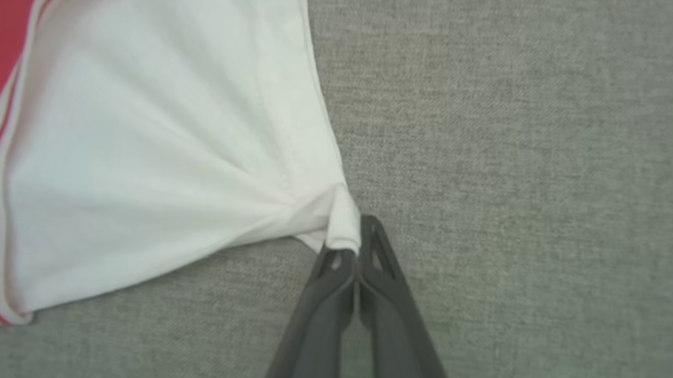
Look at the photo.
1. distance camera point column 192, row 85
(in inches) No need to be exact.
5 in
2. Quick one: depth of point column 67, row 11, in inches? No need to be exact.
5 in
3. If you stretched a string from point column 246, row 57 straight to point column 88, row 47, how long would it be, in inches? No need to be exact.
2 in
